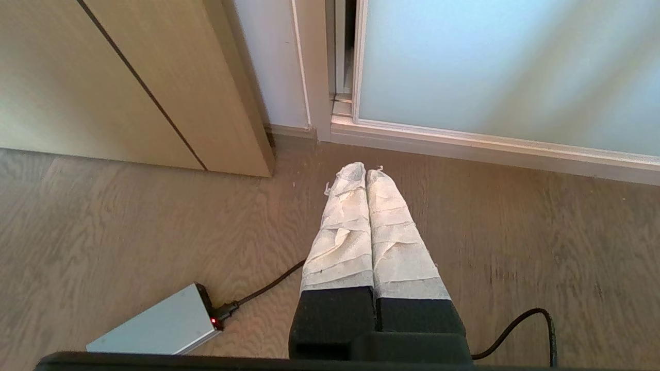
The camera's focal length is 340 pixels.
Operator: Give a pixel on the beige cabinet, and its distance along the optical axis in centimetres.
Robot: (154, 87), 53.4 cm
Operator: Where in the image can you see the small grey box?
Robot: (154, 327)
